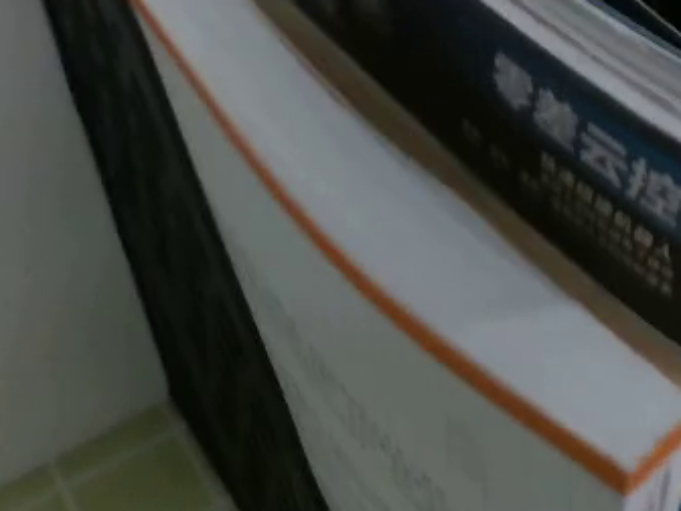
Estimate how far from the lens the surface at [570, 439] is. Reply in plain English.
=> Roughly 18.4 centimeters.
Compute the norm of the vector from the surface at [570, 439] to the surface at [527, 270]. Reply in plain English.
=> 3.3 centimeters or so.
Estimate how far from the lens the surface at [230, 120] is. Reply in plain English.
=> Roughly 23.0 centimeters from the viewpoint.
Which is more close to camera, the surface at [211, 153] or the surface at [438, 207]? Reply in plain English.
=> Looks like the surface at [438, 207].
